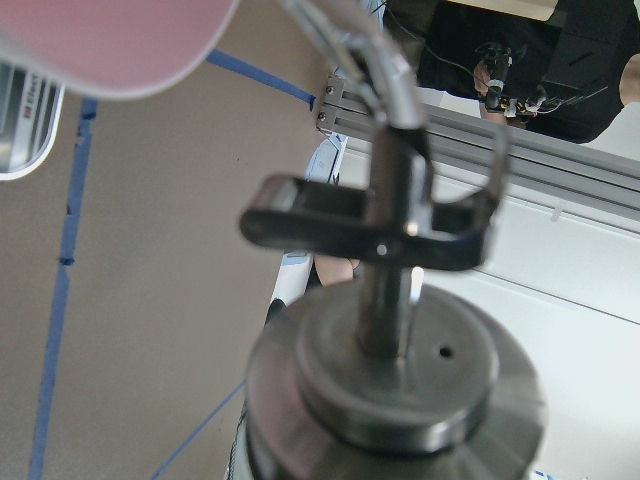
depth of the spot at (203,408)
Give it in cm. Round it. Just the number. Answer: 54
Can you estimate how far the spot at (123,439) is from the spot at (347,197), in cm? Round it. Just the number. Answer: 33
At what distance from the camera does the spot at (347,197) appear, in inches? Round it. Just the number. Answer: 6
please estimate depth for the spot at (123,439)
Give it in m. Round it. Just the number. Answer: 0.37
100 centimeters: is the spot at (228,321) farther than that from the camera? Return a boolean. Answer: False
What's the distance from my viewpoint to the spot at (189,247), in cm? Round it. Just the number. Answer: 38
